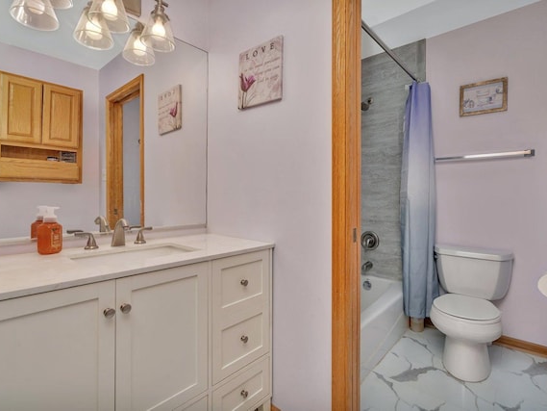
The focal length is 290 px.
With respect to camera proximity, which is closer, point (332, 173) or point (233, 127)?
point (332, 173)

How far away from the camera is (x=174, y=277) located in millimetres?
1050

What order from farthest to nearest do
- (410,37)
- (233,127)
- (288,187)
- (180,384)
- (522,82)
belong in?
(410,37), (522,82), (233,127), (288,187), (180,384)

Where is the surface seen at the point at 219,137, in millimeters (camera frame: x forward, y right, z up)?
(1677, -309, 393)

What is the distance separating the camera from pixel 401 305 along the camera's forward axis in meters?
2.15

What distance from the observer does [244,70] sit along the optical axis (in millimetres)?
1508

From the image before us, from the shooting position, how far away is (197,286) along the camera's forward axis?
3.65 ft

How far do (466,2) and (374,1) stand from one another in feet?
2.11

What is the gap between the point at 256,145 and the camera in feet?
4.80

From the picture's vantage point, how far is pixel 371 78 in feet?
7.80

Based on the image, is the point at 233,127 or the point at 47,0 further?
the point at 233,127

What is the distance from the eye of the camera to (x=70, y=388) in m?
0.84

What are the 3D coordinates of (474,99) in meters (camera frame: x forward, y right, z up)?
(2.07, 1.45, 0.76)

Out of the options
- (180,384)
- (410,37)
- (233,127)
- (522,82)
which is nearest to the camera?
(180,384)

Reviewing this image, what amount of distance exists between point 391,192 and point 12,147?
7.55ft

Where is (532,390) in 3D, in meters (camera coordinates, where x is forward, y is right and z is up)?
(1.56, 1.41, -1.01)

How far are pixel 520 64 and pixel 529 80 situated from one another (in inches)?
5.0

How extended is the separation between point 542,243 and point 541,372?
779 millimetres

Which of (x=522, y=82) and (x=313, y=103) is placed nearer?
(x=313, y=103)

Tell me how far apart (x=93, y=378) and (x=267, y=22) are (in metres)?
1.59

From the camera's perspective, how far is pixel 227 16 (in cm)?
164

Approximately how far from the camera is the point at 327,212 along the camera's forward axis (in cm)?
120

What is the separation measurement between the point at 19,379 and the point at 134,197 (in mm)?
908
